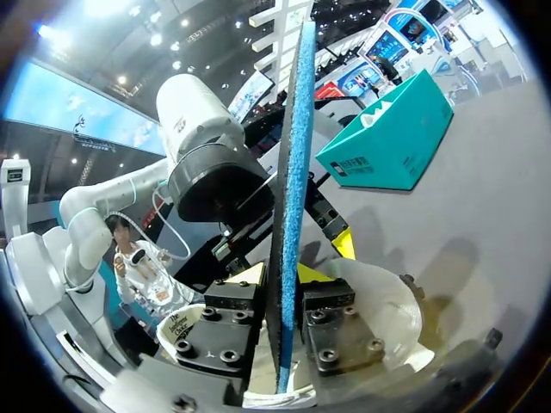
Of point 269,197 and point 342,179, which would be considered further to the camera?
point 342,179

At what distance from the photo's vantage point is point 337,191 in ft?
2.030

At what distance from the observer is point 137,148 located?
4.795 m

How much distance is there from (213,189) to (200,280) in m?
3.037

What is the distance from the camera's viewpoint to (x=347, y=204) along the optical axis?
470 millimetres

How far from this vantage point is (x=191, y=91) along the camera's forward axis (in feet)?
0.683

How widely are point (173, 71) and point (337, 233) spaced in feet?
20.531

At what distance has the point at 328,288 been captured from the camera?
0.078 meters

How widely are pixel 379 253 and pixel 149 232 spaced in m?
3.614

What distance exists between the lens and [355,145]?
1.094 ft

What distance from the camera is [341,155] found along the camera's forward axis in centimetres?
42.7

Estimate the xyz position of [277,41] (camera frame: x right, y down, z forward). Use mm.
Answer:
(-70, -5943, 5042)

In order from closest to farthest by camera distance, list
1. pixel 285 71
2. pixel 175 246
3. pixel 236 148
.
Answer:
pixel 236 148, pixel 175 246, pixel 285 71

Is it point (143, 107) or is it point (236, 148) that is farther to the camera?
point (143, 107)

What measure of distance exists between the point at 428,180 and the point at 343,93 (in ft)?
23.665

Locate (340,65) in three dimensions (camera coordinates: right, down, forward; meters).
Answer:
(2.556, -5.559, 5.874)

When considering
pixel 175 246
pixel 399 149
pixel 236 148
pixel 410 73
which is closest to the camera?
pixel 236 148

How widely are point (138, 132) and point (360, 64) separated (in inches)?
338.78

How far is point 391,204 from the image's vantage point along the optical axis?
0.993ft

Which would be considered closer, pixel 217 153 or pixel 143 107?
pixel 217 153

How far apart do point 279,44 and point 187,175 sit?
772.1 cm

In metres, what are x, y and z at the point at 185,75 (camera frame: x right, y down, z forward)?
(-0.164, -0.216, 0.235)

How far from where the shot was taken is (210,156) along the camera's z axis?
123 millimetres
